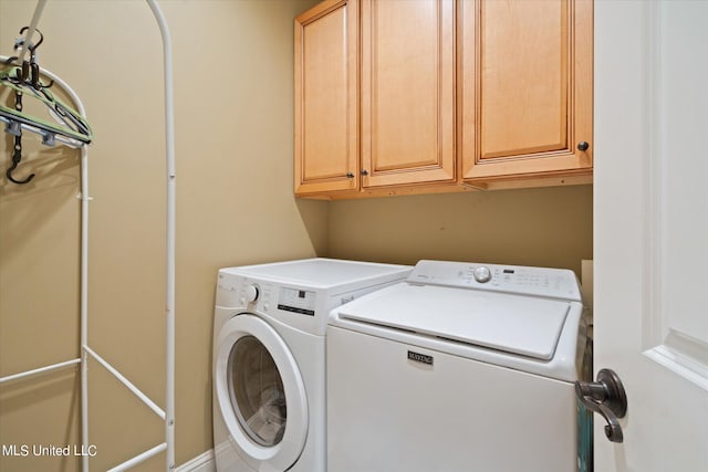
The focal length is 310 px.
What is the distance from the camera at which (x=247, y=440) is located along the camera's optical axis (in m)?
1.30

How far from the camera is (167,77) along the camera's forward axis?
2.31 ft

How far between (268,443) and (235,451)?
18cm

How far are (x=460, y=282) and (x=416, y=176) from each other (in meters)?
0.50

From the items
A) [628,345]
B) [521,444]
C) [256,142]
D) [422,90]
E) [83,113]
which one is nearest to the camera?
[628,345]

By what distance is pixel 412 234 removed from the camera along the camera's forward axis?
179 centimetres

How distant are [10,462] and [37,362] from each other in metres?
0.30

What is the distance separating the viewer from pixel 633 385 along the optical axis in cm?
41

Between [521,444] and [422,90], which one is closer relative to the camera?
[521,444]

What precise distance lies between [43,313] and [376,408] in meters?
1.14

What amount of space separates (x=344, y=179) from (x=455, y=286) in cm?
76

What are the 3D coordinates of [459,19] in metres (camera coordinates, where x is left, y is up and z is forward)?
(-0.43, 0.88, 1.27)

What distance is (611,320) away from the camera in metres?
0.47

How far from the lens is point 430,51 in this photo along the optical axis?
133cm

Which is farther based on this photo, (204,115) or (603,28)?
(204,115)

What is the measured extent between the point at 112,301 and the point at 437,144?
4.71 ft

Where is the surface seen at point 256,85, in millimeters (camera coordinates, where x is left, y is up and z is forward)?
(518, 796, 1656)

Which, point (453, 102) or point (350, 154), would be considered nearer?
point (453, 102)

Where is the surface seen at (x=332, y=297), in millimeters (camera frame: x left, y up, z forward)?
(75, -216, 1091)

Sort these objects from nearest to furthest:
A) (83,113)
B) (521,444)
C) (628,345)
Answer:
(628,345) < (521,444) < (83,113)

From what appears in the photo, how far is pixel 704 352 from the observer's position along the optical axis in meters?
0.31

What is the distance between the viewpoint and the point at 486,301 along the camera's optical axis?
1107mm

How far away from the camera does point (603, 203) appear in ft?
1.60
